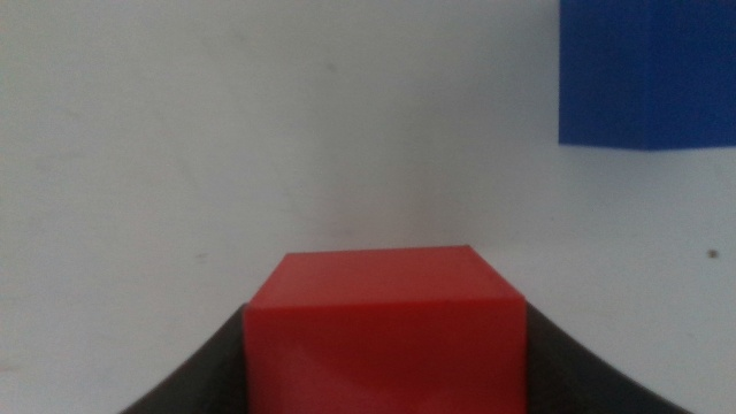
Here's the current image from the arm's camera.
(1) Checking: how far is the surface at x=32, y=320 from my camera right now (cm)? Format: JSON
Solution: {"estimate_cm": 17.5}
(2) Using depth, how far is the surface at x=294, y=181 from the surface at x=338, y=261 (cm)? Format: JSON
Solution: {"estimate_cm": 3.4}
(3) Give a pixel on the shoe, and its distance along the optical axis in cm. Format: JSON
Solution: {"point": null, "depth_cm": null}
